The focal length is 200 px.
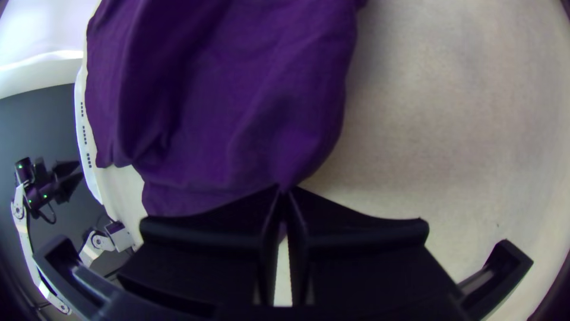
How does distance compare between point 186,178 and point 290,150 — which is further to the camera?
point 186,178

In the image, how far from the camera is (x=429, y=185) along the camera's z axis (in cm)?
8.8

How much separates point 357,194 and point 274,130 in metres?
0.06

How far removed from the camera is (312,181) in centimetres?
11.6

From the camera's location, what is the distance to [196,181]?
0.489 ft

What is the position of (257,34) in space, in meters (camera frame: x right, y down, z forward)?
(-0.017, -0.061, 0.110)

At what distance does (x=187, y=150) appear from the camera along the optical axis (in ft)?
0.50

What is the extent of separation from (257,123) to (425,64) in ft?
0.31

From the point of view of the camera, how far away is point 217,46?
0.12 metres

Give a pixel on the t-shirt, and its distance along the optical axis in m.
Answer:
(255,113), 0.110 m

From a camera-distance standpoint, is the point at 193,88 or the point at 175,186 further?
the point at 175,186

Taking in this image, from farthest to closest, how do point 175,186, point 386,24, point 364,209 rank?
point 175,186
point 364,209
point 386,24

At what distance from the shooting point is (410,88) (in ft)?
0.28

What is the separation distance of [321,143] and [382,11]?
0.08 metres

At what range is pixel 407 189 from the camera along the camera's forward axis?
94 mm

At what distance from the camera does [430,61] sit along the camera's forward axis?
7.7cm

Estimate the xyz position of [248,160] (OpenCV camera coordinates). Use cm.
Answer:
(-2.2, 1.5, 12.2)

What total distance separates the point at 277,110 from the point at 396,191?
0.257 feet
